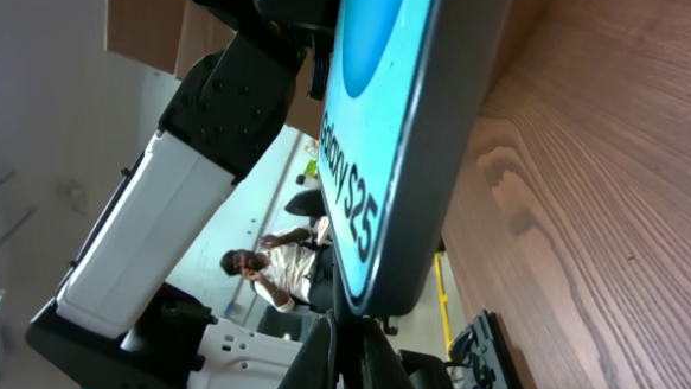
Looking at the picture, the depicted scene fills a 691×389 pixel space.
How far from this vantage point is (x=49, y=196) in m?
2.801

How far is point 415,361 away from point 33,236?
11.667ft

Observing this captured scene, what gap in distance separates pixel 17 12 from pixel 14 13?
1.6 cm

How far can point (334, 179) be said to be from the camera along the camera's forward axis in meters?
0.072

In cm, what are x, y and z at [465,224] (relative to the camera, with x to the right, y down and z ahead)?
(21.3, 5.4, 67.9)

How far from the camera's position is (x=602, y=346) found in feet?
1.210

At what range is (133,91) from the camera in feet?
8.080

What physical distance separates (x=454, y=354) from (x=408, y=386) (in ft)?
1.747

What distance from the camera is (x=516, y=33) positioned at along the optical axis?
69.5cm

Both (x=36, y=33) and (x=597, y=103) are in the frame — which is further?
(x=36, y=33)

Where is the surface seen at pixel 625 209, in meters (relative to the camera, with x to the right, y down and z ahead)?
(0.292, 0.015, 0.394)

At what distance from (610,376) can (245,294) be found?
11.495 ft

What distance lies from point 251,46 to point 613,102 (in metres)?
0.452

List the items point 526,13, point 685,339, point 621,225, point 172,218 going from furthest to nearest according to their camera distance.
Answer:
point 526,13
point 621,225
point 685,339
point 172,218

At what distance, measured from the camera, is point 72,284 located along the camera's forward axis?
273 millimetres

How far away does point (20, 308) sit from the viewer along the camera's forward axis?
10.602 feet

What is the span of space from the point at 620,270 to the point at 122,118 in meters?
2.845

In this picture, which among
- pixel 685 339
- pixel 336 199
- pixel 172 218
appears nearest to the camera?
pixel 336 199

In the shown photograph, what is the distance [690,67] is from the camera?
378 mm

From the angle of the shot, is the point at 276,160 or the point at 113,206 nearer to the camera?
the point at 113,206

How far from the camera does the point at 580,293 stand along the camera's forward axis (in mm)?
411

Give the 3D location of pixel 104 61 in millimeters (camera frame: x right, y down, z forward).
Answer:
(-1477, -819, 2357)

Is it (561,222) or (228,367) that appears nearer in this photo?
(228,367)
